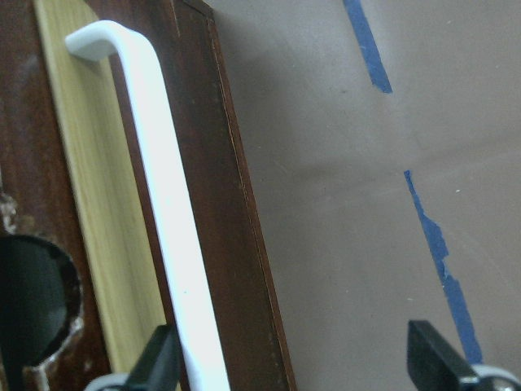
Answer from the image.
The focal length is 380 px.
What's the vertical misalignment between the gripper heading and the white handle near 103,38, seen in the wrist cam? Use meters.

up 0.117 metres

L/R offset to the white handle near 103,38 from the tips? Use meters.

left 0.069 metres

